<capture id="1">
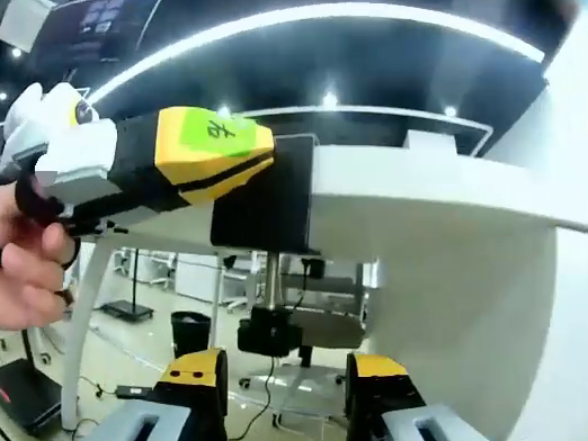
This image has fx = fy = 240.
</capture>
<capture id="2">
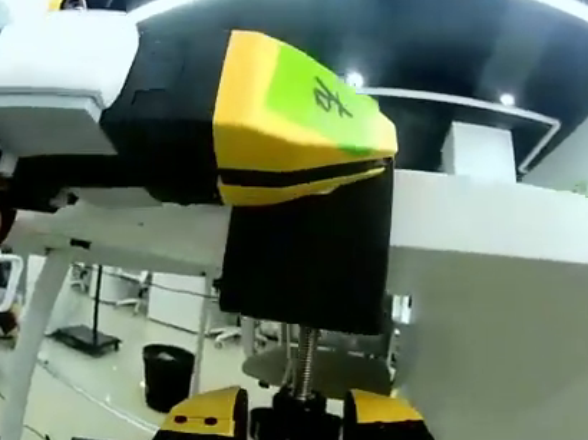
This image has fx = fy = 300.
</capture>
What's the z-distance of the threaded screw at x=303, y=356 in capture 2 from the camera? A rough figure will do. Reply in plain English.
About 0.1 metres.

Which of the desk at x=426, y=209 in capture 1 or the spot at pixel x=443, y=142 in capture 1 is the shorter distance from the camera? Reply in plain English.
The desk at x=426, y=209 in capture 1 is nearer.

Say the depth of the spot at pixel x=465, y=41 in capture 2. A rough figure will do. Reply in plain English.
It's 2.0 metres away.

